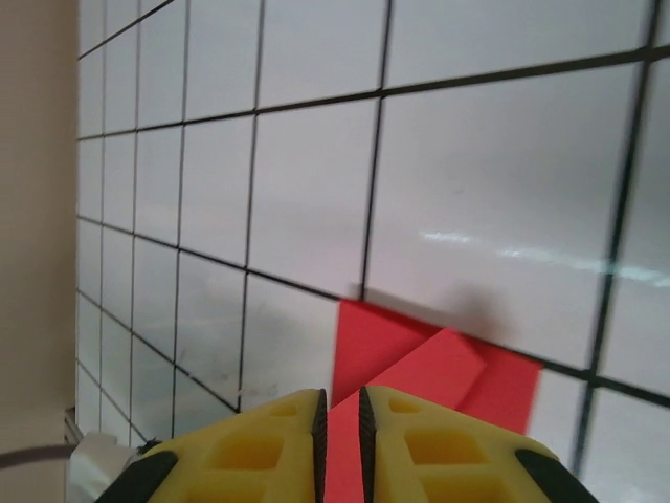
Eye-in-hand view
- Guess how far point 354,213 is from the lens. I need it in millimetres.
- 203 mm
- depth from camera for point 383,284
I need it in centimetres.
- 19.2 cm
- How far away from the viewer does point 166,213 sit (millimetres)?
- 355 mm
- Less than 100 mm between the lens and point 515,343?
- Nope
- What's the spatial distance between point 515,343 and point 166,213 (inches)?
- 11.9 in
